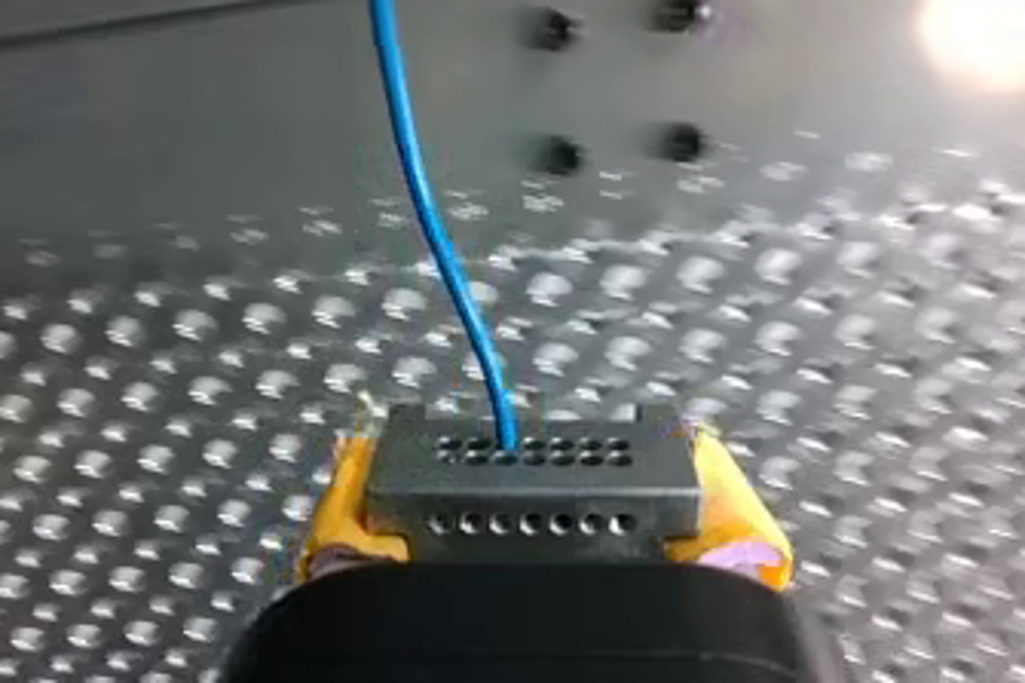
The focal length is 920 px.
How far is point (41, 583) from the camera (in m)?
0.292
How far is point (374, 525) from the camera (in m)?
0.112
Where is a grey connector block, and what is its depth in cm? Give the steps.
Pixel: (582, 497)
Endpoints: (368, 485), (699, 485)
Span in pixels = 699 - 368 = 331 px
Actual span: about 4.0 cm
Depth = focal length * actual span / span in pixels = 920 * 4.0 / 331 = 11.1 cm
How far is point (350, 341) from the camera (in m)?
0.256
